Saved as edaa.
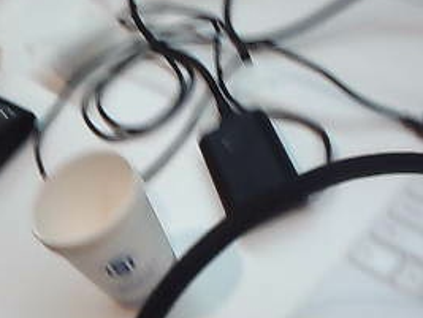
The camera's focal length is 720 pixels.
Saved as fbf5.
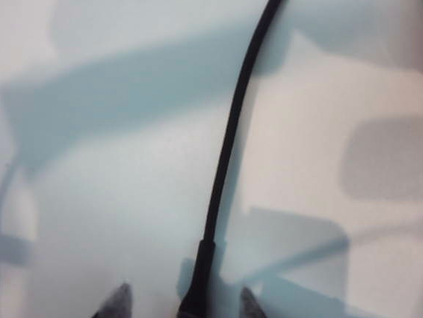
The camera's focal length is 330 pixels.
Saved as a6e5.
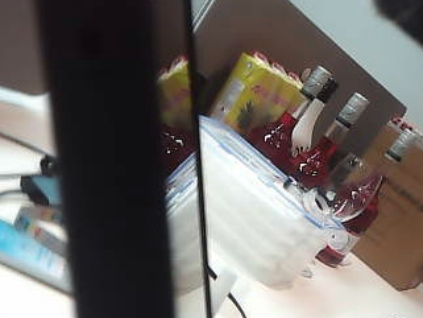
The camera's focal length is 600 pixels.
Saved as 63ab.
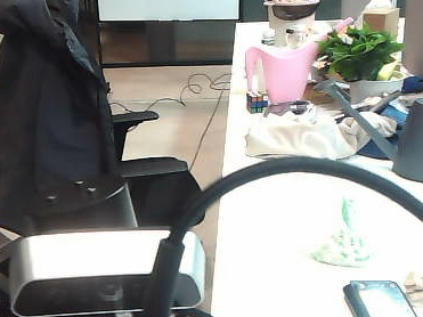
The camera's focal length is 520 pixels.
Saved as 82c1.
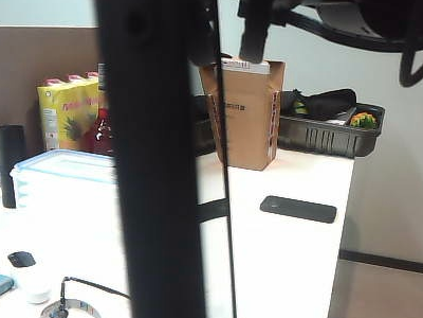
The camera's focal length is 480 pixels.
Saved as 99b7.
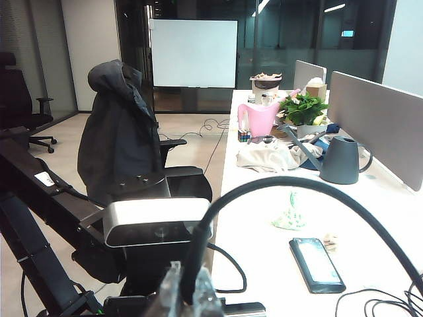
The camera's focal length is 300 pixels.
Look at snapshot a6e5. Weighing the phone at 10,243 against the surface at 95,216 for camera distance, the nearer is the surface at 95,216.
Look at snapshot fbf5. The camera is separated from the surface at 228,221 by 115 mm.
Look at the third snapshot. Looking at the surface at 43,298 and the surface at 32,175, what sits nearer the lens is the surface at 43,298.
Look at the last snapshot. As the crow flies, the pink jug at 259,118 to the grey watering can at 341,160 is 525 mm.
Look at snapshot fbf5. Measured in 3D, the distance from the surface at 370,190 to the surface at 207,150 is 53 mm.
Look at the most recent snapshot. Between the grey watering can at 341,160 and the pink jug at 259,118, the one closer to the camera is the grey watering can.
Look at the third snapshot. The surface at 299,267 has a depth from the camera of 844 mm.
